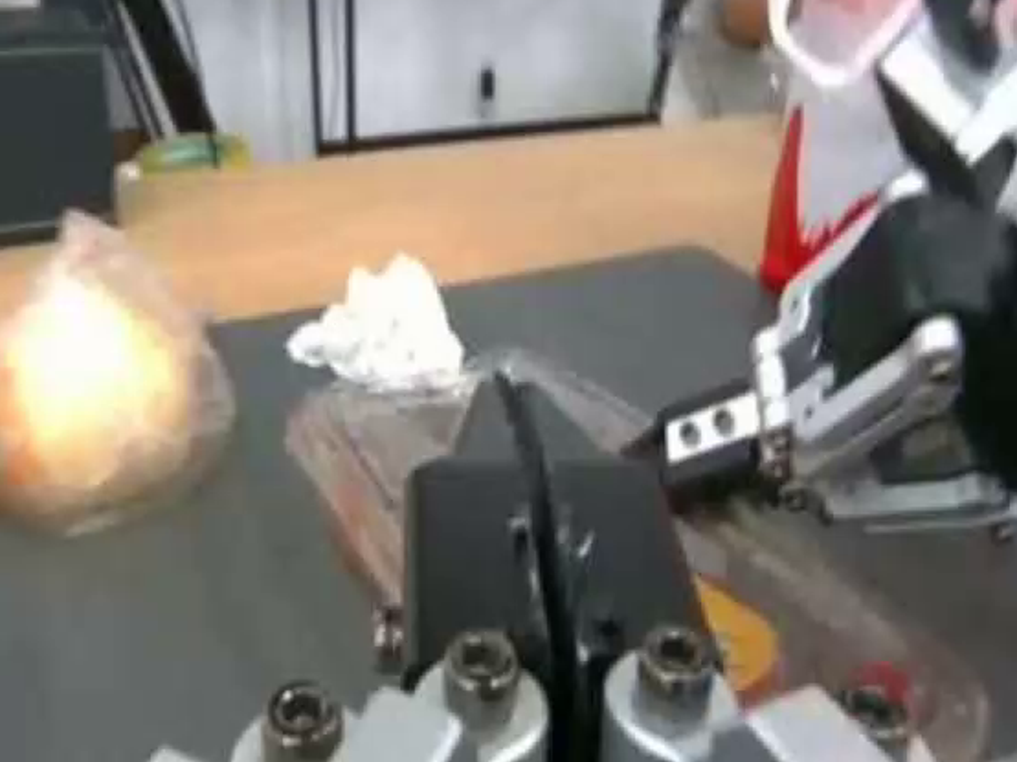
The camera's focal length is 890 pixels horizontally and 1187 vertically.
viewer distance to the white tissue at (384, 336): 0.391 meters
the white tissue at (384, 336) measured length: 0.073 meters
